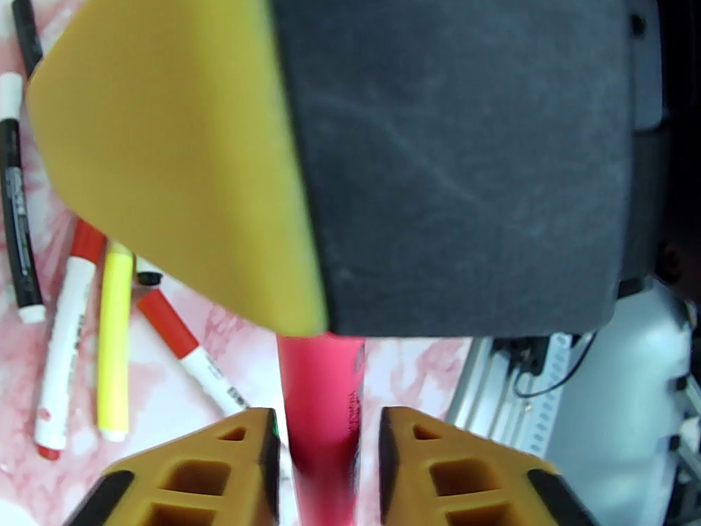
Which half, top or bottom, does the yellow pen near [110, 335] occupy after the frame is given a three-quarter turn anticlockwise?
top
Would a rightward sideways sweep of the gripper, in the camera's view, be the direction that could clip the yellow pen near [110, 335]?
no
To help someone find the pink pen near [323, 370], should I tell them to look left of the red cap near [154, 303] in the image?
no
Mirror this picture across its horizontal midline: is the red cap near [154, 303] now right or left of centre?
left
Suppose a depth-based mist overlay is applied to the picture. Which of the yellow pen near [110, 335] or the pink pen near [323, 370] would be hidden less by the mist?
the pink pen
